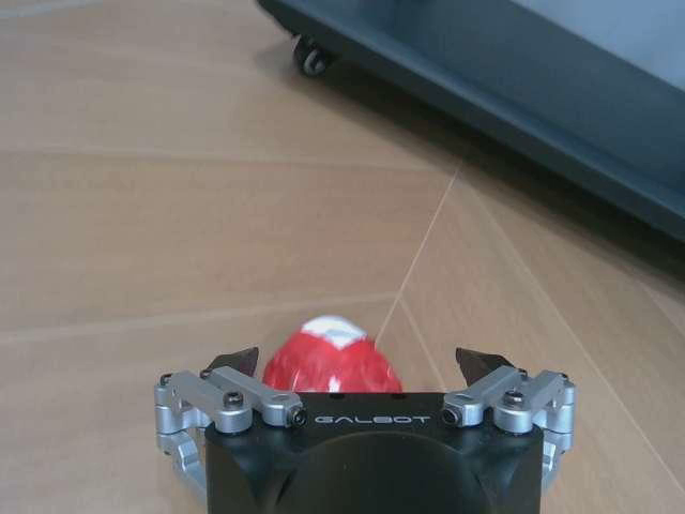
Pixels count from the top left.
**Let me know the depth of the floor at [162, 193]. [centimetres] A rough figure will do.**
Estimated at 26 centimeters.

**How far off is the point at [391, 323] from whoever took this picture (centimetres)? A rough figure will do.**
The depth is 26 centimeters.

**farther from camera: the point at [455, 152] than the point at [581, 308]? Yes or no?**
yes

**In this picture, how far from the camera is the point at [375, 171] (centimetres)? A rough figure will do.**
Estimated at 35 centimeters.

**Verify: the point at [150, 99] has smaller depth from the camera than the point at [318, 86]. Yes or no?**
yes

**Tell me the distance between the camera and the point at [518, 299]. [centimetres] A rough figure will do.**
About 30 centimeters.

